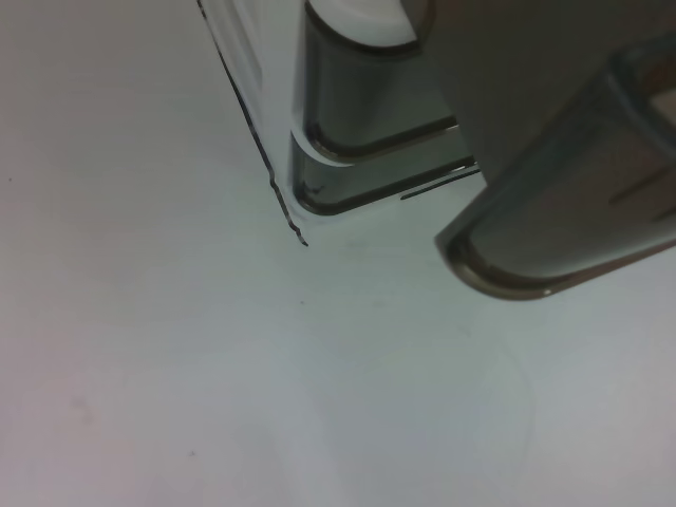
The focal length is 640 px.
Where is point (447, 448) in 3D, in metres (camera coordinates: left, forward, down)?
(-0.057, 0.338, 0.098)

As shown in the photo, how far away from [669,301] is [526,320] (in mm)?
73

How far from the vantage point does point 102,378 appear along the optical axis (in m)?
0.348

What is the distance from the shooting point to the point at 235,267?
0.347 m

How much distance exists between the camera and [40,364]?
1.147 ft

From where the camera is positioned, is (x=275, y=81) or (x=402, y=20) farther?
(x=275, y=81)

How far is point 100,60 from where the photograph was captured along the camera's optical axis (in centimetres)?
35.4

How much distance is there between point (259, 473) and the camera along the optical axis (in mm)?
342

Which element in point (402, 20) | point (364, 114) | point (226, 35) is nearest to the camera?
point (402, 20)

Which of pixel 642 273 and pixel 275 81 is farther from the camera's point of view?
pixel 642 273

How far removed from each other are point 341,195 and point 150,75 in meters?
0.132

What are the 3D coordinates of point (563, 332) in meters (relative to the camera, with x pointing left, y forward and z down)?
(-0.117, 0.338, 0.037)

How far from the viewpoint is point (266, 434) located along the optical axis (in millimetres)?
343

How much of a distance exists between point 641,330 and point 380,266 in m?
0.138

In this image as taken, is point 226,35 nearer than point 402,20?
No

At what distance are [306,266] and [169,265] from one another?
0.243ft

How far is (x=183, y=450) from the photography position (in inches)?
13.57

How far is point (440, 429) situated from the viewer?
1.112 ft

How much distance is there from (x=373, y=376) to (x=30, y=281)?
19.1 cm

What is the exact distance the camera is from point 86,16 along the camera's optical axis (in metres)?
0.355

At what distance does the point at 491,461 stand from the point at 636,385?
0.084 meters

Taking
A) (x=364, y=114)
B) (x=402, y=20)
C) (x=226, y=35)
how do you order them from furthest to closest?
(x=226, y=35)
(x=364, y=114)
(x=402, y=20)

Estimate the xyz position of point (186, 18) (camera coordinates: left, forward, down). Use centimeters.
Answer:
(8.2, 35.3, -13.1)
